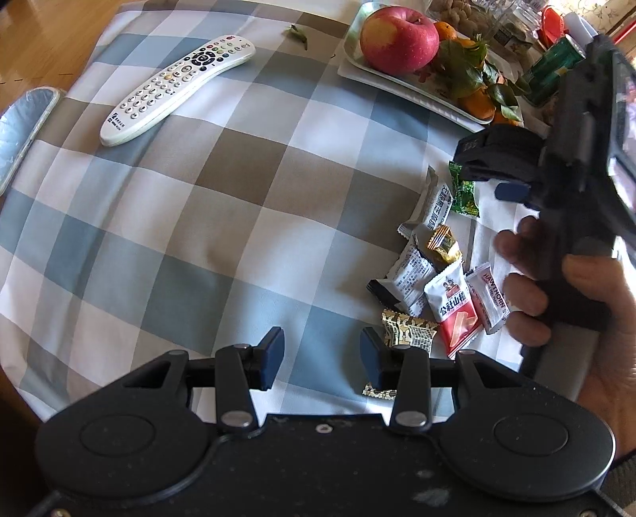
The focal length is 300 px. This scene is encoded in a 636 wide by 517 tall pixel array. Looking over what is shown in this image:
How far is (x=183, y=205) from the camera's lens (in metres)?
0.228

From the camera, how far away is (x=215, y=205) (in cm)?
23.4

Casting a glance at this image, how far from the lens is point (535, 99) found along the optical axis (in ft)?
1.108

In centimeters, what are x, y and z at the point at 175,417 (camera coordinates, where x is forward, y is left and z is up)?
(5.5, 3.5, -3.6)

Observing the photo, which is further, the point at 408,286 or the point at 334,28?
the point at 334,28

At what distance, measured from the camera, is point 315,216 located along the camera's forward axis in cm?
24.6

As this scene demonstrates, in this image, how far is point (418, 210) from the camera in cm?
25.7

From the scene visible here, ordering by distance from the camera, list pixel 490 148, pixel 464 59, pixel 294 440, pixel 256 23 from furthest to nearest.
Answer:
pixel 256 23
pixel 464 59
pixel 490 148
pixel 294 440

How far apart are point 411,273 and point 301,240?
92 mm

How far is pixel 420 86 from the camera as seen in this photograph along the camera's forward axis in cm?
27.6

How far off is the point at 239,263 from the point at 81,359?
17.4cm

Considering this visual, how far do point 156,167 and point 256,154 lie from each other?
0.095 metres

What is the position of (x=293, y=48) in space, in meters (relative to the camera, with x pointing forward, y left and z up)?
(0.286, 0.039, 0.253)

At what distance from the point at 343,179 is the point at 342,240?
0.188 feet

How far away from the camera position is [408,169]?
274 millimetres

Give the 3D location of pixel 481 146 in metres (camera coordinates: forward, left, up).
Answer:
(0.157, -0.097, 0.071)

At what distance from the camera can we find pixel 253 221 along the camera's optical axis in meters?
0.236

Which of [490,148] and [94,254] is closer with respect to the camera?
[490,148]

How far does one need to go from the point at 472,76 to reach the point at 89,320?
433mm

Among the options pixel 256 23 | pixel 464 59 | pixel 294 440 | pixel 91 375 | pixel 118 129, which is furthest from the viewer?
pixel 256 23

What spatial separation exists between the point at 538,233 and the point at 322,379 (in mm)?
186

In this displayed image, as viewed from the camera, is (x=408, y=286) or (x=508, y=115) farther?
(x=508, y=115)

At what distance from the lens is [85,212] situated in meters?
0.208
